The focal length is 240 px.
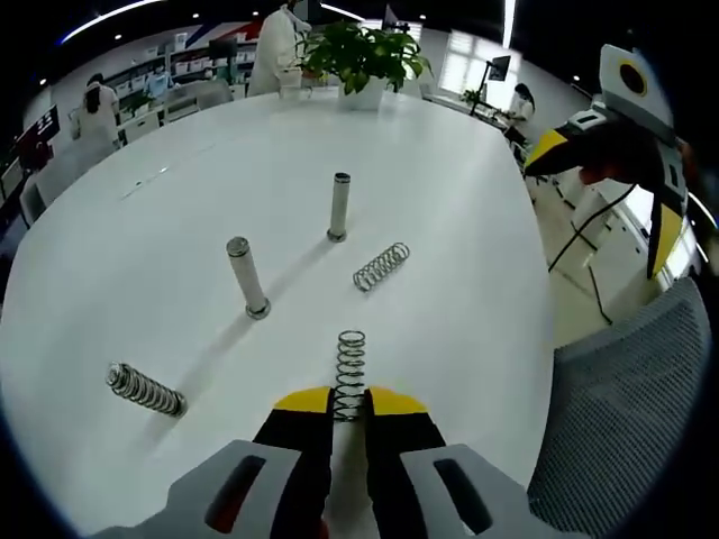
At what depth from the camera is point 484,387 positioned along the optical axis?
0.427 ft

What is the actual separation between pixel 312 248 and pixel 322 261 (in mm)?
16

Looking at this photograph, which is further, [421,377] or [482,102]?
[482,102]

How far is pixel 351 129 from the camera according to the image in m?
0.433

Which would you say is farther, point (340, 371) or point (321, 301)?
point (321, 301)

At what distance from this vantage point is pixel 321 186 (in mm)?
255

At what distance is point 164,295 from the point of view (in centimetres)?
14.2

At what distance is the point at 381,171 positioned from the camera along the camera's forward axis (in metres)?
0.302

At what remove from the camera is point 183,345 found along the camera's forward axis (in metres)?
0.122

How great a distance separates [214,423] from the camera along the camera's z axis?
98 mm

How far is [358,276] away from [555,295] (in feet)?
6.595

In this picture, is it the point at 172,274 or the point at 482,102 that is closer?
the point at 172,274

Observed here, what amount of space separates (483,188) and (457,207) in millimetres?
124

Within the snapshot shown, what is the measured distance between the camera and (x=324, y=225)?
0.691 feet

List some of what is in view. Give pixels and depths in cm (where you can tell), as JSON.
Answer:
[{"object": "small spring", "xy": [351, 363], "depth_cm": 13.3}, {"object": "grey chair", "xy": [630, 438]}]

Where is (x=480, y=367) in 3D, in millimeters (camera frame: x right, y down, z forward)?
(87, 60, 139)

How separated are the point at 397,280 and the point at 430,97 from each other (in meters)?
3.432

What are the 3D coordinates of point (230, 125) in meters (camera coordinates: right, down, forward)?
(-0.306, -0.388, 0.441)
